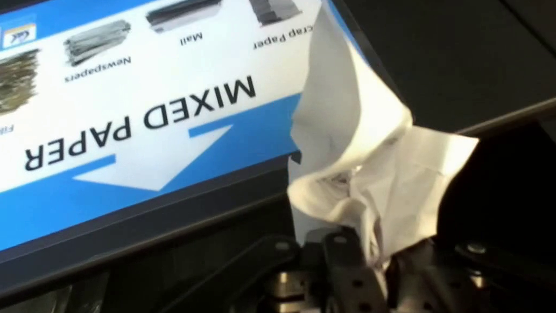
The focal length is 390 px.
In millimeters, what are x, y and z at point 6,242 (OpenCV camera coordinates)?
(-148, 47, 216)

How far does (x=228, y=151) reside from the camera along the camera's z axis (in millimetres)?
225

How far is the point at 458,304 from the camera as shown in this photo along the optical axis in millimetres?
89

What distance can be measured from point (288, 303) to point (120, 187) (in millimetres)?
142

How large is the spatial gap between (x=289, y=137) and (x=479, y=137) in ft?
0.351

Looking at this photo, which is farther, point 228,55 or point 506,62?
point 228,55

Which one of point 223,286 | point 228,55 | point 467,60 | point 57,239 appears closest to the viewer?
point 223,286

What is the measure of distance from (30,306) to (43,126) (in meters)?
0.148

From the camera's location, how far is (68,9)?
32.0 centimetres

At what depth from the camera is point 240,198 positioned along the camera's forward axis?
0.690ft

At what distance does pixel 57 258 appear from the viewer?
0.681 feet

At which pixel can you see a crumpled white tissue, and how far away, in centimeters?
(395,182), 12.6 centimeters

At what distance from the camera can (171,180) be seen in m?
0.220

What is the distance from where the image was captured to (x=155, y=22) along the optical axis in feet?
0.964

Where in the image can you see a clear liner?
[46, 312]

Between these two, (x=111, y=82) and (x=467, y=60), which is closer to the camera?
(x=467, y=60)

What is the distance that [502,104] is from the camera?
0.218 meters

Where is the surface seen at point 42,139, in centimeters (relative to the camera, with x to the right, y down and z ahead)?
(-14.8, -1.0, 25.0)

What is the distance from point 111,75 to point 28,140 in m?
0.066
